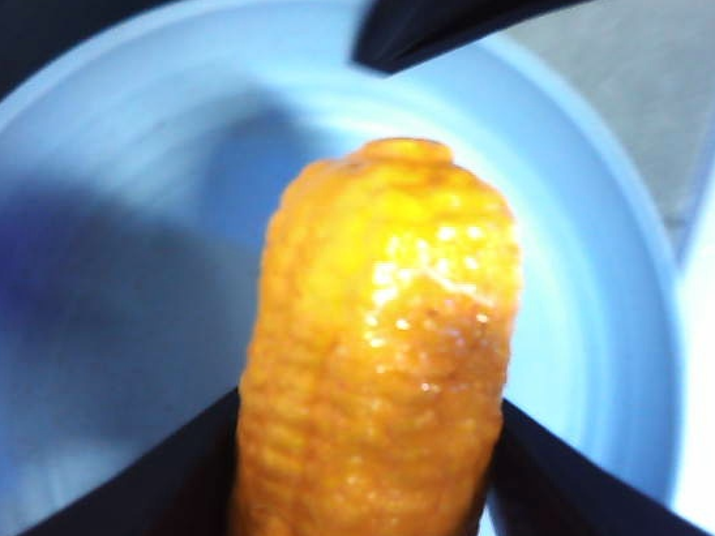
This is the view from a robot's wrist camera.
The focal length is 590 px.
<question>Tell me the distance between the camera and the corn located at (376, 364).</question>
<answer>Approximately 8.1 cm</answer>
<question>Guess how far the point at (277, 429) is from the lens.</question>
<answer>Approximately 8.6 cm</answer>
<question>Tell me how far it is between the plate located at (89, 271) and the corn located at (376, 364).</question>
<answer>Approximately 10.4 cm</answer>
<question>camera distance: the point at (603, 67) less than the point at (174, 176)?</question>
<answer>No</answer>
